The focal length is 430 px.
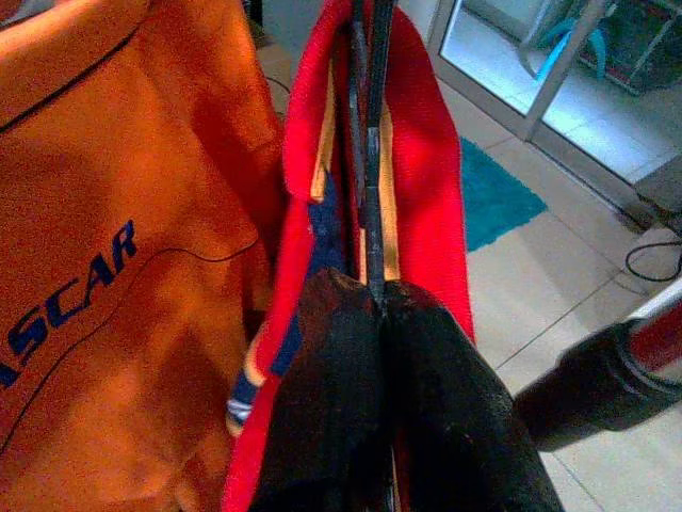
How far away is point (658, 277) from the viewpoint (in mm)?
987

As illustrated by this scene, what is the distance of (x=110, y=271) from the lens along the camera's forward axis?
0.720 ft

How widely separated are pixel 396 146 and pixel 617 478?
2.913 ft

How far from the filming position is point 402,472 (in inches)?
2.42

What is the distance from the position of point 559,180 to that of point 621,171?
0.151 metres

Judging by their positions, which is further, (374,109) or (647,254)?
(647,254)

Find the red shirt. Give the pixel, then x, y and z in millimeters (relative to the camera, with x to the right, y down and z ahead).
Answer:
(426,139), at (29, -38, 146)

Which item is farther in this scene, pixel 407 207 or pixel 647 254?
pixel 647 254

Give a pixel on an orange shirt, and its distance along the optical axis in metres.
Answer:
[117,245], 0.217 metres

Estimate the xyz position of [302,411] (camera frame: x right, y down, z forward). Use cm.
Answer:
(-0.5, 2.2, 6.0)

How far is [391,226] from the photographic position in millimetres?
133

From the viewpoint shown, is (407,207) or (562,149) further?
(562,149)

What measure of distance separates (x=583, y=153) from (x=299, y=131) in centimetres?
129.6

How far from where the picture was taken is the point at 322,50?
0.130m

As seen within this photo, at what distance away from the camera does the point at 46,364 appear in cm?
20.7

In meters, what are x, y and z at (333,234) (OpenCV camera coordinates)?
(-0.002, -0.005, 0.135)

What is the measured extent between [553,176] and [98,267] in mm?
1284

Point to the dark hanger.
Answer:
[369, 139]

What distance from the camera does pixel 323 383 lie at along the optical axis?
6.2 cm

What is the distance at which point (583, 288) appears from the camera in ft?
3.308
